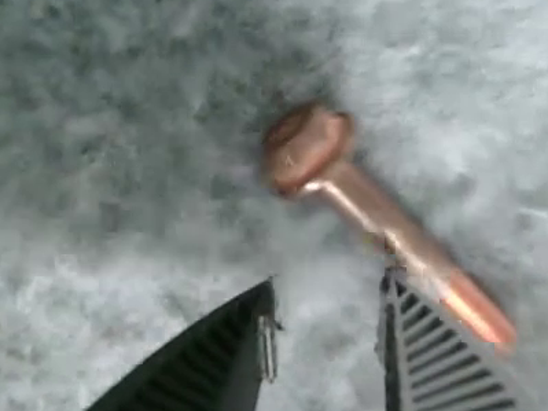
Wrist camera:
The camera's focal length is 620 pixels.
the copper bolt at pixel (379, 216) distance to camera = 12 cm
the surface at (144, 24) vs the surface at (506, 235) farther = the surface at (506, 235)
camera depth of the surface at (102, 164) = 12 cm
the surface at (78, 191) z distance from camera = 12 cm
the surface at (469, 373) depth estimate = 10 cm
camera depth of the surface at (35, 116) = 11 cm
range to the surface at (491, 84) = 13 cm
